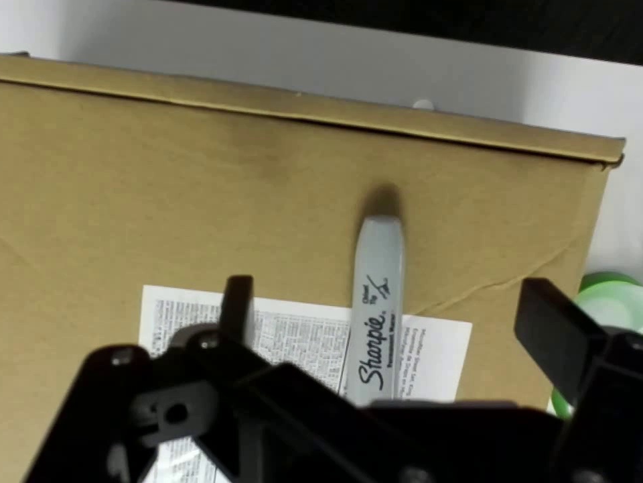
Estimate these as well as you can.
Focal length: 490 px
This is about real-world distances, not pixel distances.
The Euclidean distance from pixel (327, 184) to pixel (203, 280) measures 2.4 inches.
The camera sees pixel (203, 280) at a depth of 7.6 inches.
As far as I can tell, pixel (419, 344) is 8.3 inches from the camera.
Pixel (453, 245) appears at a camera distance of 8.0 inches.
